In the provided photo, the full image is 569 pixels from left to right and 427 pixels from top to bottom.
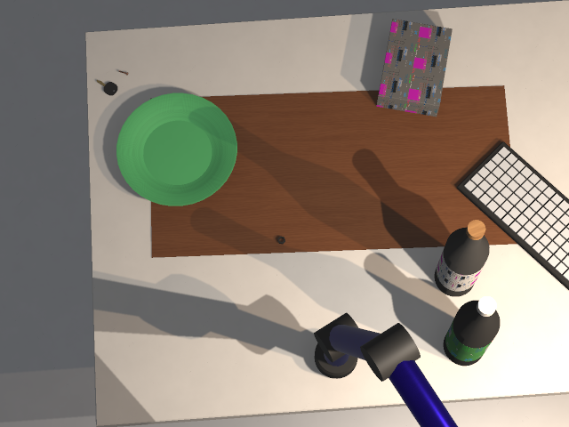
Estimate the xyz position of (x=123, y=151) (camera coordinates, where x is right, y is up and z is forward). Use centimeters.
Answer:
(-30.6, 11.7, 252.8)

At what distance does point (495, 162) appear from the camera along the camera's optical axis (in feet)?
8.277

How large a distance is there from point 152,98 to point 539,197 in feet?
2.507

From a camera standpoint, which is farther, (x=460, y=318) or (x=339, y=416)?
(x=339, y=416)

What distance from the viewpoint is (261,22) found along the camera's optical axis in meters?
2.634

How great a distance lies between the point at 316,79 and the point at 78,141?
0.911 m

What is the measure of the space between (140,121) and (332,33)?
417 mm

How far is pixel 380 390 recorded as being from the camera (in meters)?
2.407

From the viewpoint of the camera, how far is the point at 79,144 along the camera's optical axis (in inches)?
129.89

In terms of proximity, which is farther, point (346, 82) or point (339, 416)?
point (339, 416)

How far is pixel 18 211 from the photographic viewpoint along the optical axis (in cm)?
324.6

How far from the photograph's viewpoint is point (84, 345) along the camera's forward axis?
3.142 meters

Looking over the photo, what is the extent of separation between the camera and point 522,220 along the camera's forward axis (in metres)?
2.487

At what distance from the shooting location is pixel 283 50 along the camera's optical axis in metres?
2.616

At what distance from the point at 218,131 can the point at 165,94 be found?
0.124m

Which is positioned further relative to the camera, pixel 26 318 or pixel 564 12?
pixel 26 318

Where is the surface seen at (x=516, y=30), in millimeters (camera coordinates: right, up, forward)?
(458, 360, 2627)
